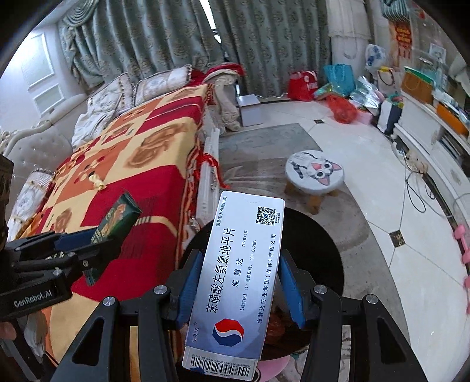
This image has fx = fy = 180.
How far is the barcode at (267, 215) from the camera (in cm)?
12.0
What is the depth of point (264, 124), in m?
1.357
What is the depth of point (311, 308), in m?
0.067
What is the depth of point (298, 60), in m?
1.446
